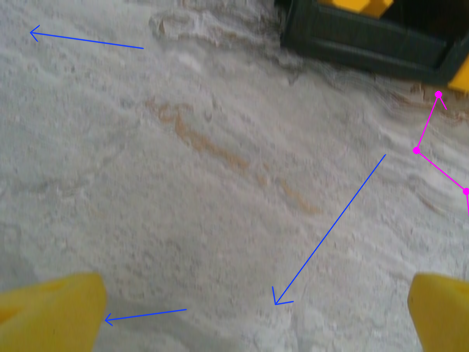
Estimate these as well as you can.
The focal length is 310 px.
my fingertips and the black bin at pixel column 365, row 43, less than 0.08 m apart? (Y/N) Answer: N.
